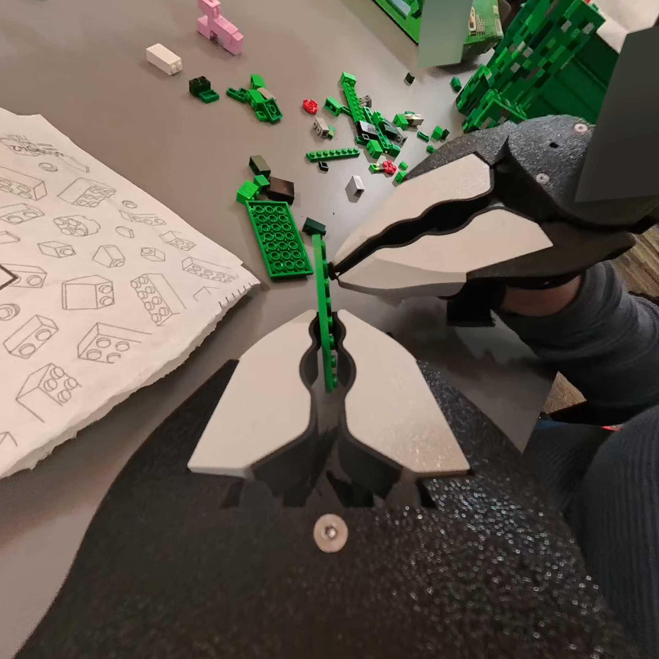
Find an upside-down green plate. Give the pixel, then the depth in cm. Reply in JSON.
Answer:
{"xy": [279, 243], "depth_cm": 20.5}

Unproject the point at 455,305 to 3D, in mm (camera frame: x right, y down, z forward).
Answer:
(74, -14, 170)

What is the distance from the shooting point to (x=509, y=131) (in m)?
0.15

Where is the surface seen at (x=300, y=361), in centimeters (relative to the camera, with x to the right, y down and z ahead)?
(-1.0, 1.1, 9.4)

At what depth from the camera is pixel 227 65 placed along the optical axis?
27.2 cm

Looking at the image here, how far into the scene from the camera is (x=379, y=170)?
0.979 feet

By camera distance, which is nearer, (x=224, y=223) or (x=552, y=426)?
(x=224, y=223)

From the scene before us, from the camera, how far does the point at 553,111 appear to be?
0.46 metres

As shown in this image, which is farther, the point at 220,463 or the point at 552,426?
the point at 552,426

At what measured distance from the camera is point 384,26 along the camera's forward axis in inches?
18.43

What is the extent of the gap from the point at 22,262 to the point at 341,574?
16.1 cm

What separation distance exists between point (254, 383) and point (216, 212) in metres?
0.16

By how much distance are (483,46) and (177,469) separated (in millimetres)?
788

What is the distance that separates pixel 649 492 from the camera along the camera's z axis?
0.522ft

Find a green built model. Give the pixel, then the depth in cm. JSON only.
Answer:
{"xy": [533, 65], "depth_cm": 36.8}

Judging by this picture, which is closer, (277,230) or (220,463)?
(220,463)

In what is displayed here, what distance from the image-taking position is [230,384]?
3.35 inches

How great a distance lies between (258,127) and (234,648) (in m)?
0.31

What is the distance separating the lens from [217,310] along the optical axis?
14.7 centimetres
